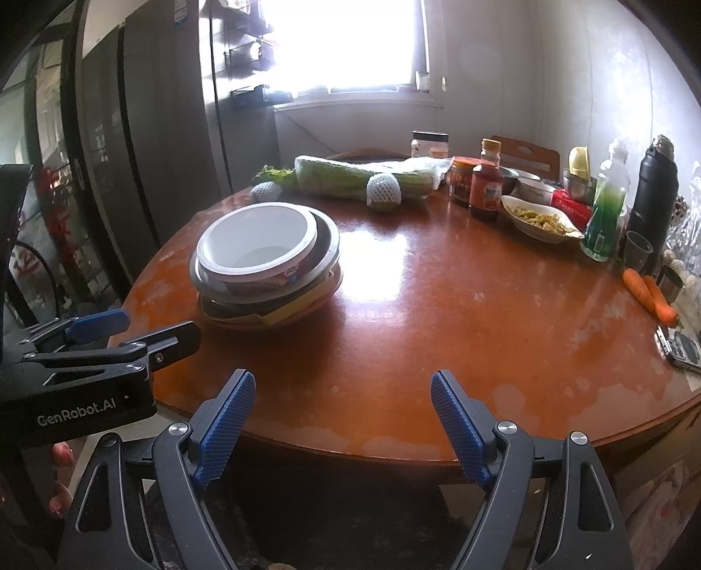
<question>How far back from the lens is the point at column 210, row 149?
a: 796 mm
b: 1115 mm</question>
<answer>a</answer>
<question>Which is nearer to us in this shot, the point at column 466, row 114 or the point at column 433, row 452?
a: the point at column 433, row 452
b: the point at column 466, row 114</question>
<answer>a</answer>
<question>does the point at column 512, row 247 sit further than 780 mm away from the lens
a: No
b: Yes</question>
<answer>a</answer>
